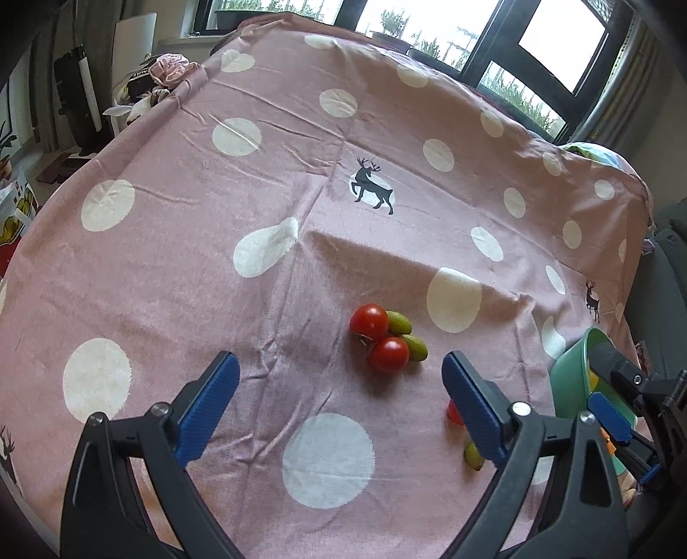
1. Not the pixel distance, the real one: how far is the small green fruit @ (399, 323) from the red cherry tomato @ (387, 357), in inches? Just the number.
1.5
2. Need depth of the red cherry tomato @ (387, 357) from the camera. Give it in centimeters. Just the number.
18.7
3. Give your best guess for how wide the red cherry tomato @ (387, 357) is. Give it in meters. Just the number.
0.031
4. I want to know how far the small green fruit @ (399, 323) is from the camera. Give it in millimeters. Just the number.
213
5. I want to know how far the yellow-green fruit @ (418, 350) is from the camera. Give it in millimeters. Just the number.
205
